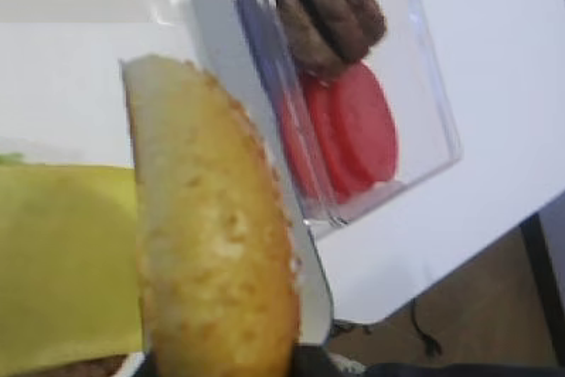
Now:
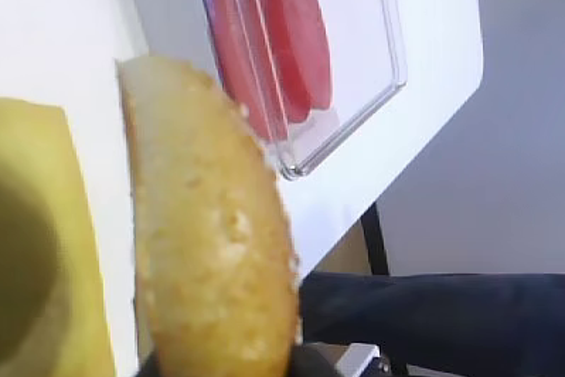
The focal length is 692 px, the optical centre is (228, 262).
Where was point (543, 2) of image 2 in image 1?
out of view
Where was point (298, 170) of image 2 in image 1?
[344, 221]
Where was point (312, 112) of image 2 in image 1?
[374, 184]
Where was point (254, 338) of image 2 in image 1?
moved
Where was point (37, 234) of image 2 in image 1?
[137, 246]
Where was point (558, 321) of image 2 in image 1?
out of view
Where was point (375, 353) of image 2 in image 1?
out of view
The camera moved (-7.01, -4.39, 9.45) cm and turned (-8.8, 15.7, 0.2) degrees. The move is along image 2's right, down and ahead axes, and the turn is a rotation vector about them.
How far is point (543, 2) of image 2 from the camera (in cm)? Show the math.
In image 1: out of view, so can't triangulate
Depth ≈ 163.9 cm
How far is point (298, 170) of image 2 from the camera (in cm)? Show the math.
In image 1: (344, 221)
Lens distortion: small
With the camera's turn undone = (344, 221) rotated by (8.8, -15.7, -0.2) degrees = (153, 113)
Disparity in x = 153 - 298 = -145 px
Pixels from centre = 153 - 228 = -75 px
Depth = (focal length × move right - pixels from centre × move ahead) / disparity = (692 × (-7.01) - (-75) × 9.45) / (-145) = (-4850.92 - (-708.75)) / (-145) = -4142.17 / (-145) = 28.6 cm
